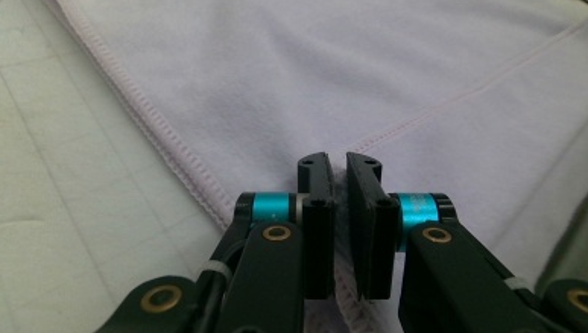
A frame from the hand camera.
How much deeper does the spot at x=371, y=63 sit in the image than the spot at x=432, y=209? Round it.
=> 10cm
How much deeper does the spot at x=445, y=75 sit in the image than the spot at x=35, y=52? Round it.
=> 5cm
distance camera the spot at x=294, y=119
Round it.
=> 13cm
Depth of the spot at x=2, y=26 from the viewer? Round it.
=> 15cm
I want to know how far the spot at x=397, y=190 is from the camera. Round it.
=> 12cm
